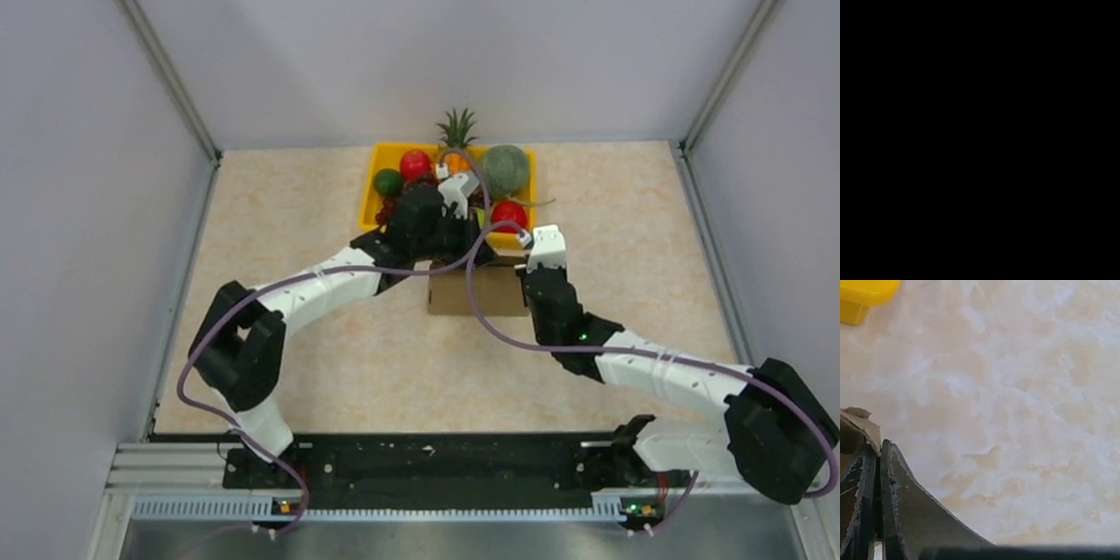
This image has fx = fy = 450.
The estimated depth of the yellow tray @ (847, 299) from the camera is 25.1 cm.
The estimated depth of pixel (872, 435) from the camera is 13.6 cm.
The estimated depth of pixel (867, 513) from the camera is 8.7 cm.
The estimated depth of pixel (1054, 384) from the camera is 35.1 cm.
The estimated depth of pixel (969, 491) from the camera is 29.7 cm.
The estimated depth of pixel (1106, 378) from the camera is 37.1 cm.
